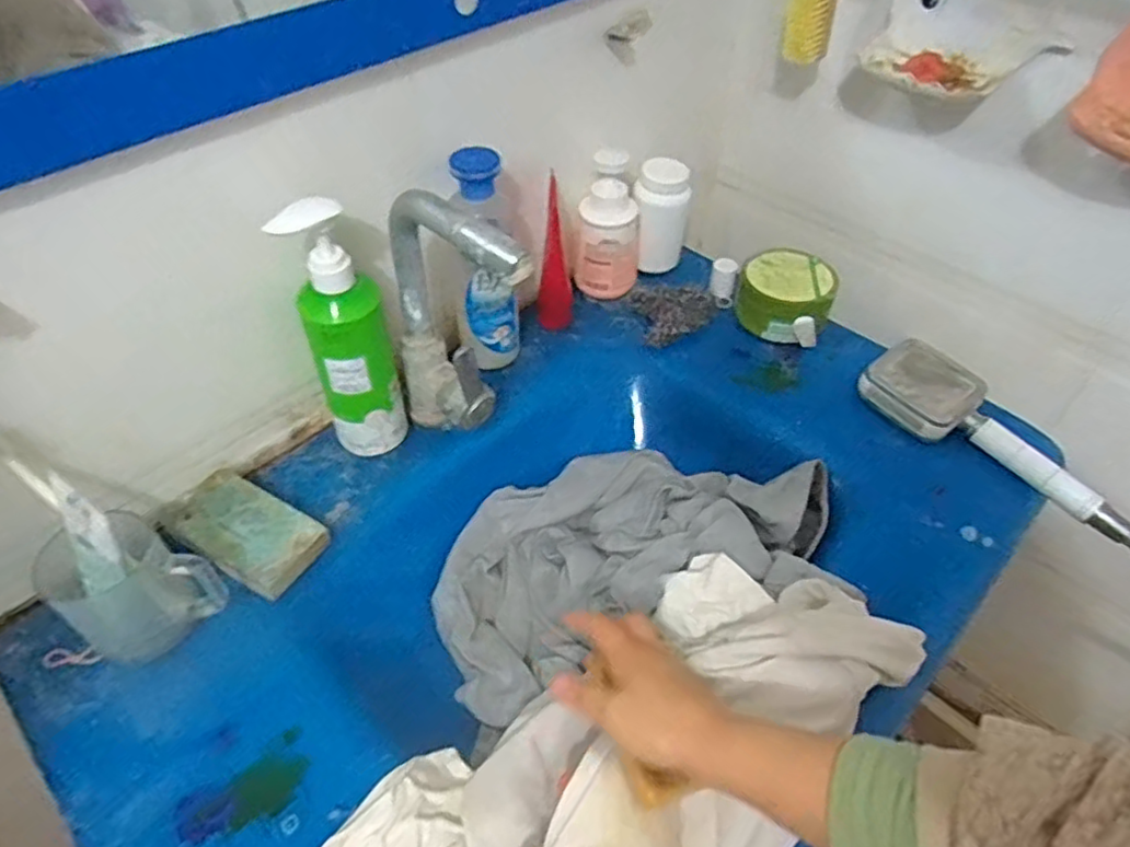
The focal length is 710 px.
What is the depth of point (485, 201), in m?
0.657
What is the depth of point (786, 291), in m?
0.763
